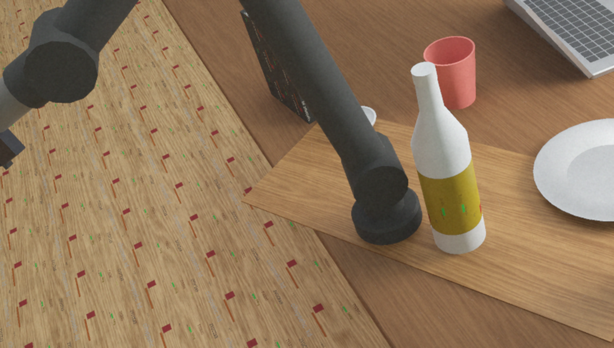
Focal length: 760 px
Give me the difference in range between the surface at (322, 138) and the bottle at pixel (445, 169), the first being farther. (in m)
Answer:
0.40 m.
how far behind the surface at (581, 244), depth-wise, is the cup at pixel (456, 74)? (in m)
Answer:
0.24 m.
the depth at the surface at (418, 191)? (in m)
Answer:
1.23 m.
